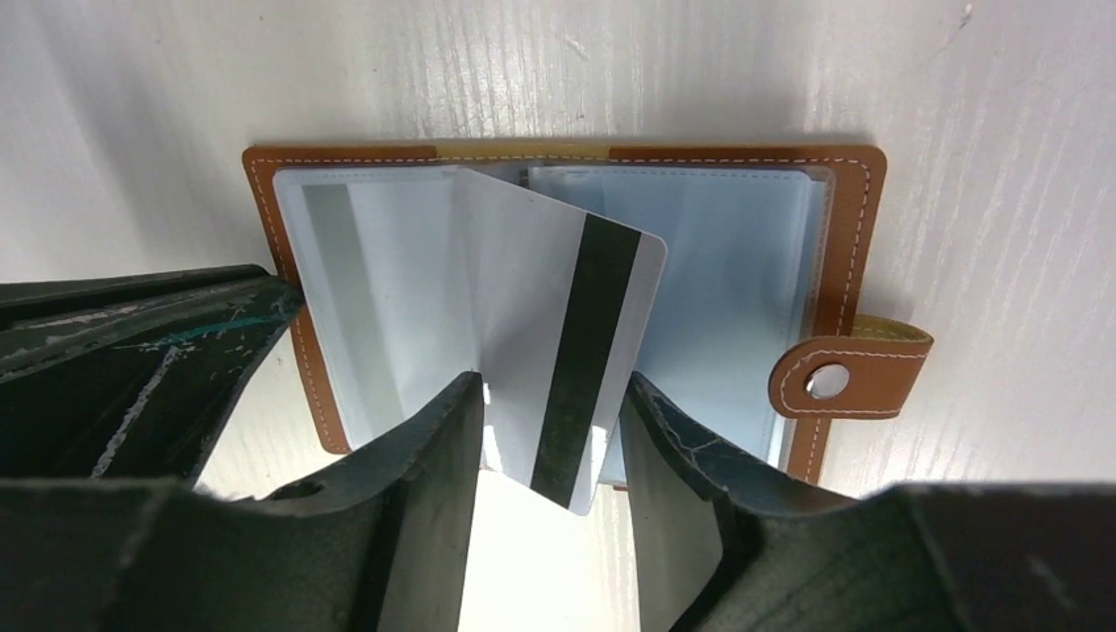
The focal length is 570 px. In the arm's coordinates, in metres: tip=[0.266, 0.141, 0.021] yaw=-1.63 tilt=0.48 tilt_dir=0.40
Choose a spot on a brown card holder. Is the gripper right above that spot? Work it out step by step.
Brown card holder: at (877, 348)
Spot straight below the gripper: (551, 375)
Error right in the picture ≈ 0.075 m
Error up in the picture ≈ 0.019 m
Picture right, in the arm's axes = (cos(yaw), sin(yaw)) = (cos(-1.63), sin(-1.63)) = (-0.059, -0.998)
Picture up, in the arm's axes = (-sin(yaw), cos(yaw)) = (0.998, -0.059)
Move = error right · picture right + error up · picture up = 0.075 · (-0.059, -0.998) + 0.019 · (0.998, -0.059) = (0.015, -0.076) m
New position = tip + move = (0.266, 0.141) + (0.015, -0.076) = (0.281, 0.065) m
Length of the move = √(0.015² + (-0.076)²) = 0.077 m
Lined up (within 0.02 m)? 0.077 ≥ 0.02, so no
